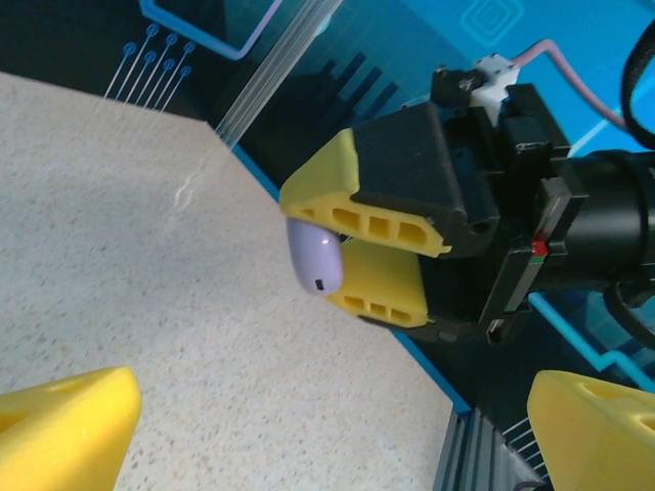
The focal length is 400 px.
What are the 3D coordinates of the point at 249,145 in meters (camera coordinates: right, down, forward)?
(-0.167, -0.212, 0.851)

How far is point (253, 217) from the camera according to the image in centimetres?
65.2

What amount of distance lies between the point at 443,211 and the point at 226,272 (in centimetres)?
40.8

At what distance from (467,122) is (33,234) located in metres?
0.368

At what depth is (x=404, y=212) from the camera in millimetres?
132

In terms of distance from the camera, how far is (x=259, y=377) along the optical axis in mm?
409

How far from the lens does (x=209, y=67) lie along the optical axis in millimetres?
694

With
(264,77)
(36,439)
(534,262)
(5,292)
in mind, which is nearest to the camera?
(36,439)

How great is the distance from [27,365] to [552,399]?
0.317 meters

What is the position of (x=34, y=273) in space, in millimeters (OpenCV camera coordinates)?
(-239, 23, 321)

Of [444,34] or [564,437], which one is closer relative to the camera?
[564,437]

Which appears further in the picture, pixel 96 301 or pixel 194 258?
pixel 194 258

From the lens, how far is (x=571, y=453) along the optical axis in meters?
0.080

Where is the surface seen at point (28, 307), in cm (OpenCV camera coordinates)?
(-22.6, 4.7, 29.8)

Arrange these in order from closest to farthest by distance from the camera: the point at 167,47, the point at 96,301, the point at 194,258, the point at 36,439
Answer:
the point at 36,439 → the point at 96,301 → the point at 194,258 → the point at 167,47

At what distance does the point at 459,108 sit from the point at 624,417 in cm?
12.6

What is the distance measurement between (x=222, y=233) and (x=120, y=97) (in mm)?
286

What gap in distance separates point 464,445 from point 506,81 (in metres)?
0.566

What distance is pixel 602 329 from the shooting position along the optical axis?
2.013ft

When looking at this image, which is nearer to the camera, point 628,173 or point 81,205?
point 628,173

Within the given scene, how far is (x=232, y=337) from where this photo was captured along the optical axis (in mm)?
423

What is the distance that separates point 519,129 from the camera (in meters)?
0.136

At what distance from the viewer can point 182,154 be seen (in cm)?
64.0
